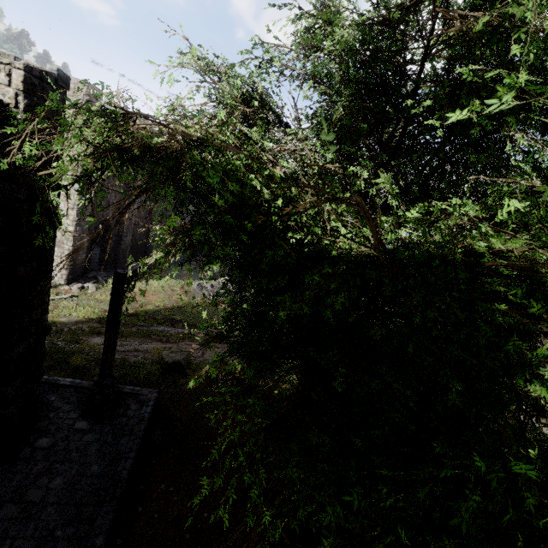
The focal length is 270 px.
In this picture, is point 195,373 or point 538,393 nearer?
point 538,393

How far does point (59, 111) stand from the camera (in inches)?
234

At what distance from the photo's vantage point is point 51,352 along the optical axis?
1191cm

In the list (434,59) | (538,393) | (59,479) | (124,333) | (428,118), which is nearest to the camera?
(538,393)

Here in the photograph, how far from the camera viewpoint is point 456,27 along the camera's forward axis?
9.12ft

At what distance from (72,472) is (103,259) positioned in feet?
59.6

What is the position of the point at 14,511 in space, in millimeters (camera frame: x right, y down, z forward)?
(-5676, 5207, 6004)

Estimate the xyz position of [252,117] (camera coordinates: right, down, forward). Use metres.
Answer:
(-0.34, -2.46, 4.31)

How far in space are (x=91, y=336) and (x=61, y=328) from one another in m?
1.54

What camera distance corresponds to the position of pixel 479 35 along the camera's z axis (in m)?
2.60

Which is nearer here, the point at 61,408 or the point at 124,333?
the point at 61,408

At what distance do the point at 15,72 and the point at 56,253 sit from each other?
16.3m

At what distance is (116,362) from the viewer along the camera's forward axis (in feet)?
40.2

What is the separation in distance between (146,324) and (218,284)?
797cm

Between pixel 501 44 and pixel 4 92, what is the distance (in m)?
7.42

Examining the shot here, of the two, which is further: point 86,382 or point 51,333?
point 51,333

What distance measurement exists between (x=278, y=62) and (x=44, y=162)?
5287 mm

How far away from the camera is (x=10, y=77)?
4.85 meters

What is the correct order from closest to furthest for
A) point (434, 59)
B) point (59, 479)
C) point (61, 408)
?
point (434, 59)
point (59, 479)
point (61, 408)

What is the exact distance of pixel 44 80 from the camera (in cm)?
536

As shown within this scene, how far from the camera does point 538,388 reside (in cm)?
156

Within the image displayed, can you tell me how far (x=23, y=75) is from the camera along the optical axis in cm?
488

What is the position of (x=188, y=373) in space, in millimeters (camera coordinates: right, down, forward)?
(-3952, 4628, 12711)
